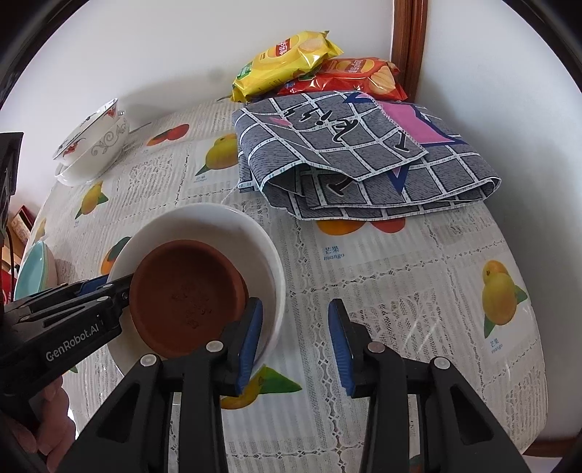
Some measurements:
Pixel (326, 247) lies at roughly 18.1 cm from the camera.
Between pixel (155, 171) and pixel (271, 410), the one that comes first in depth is pixel (271, 410).
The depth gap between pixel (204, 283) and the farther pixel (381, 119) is 8.7 cm.
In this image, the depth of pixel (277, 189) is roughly 16.6 cm.
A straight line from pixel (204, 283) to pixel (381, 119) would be 24.3 cm long.
